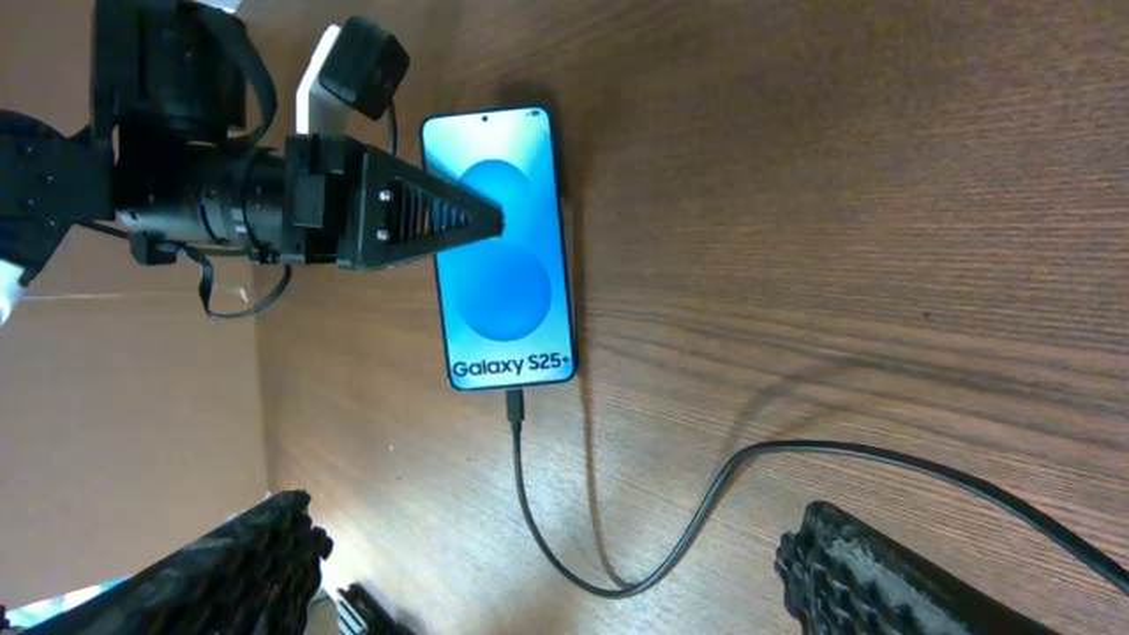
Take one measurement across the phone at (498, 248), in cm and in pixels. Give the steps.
Real size ≈ 15.8 cm
Edges: (485, 112), (513, 386)
Apparent size = √((513 − 485)² + (386 − 112)²) = 275 px
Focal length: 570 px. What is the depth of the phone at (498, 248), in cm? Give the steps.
Distance from the camera = focal length × real size / apparent size = 570 × 15.8 / 275 = 32.7 cm
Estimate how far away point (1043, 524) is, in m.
0.181
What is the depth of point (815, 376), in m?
0.233
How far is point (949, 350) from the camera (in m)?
0.197
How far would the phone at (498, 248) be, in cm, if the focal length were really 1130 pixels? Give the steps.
Distance from the camera = focal length × real size / apparent size = 1130 × 15.8 / 275 = 64.9 cm
